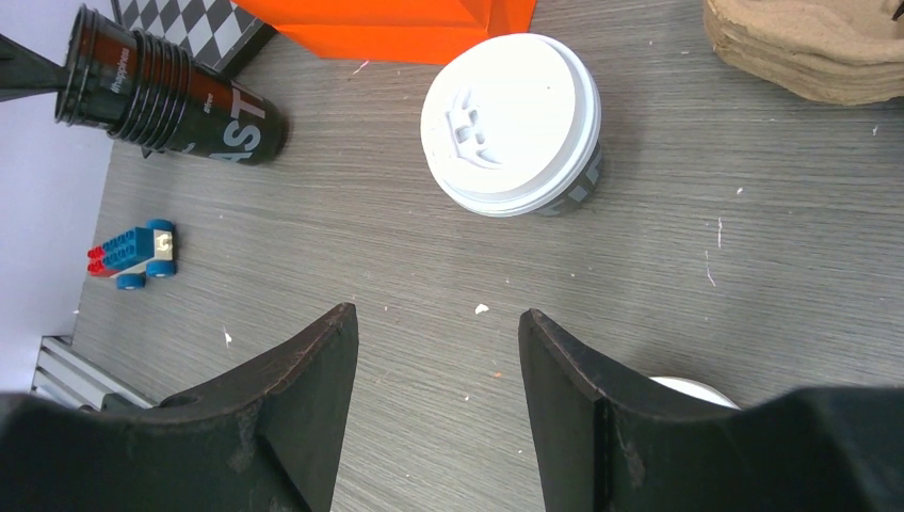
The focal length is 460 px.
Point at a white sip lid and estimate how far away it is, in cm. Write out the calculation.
Pixel: (513, 109)
Edges: (432, 171), (590, 76)
Apparent span = √((590 − 432)² + (171 − 76)²) = 184 px
Real span ≈ 8.5 cm
Distance from the camera = focal length × real span / apparent span = 460 × 8.5 / 184 = 21.2 cm
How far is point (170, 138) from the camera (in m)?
0.372
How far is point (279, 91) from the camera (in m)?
0.457
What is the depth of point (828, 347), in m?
0.228
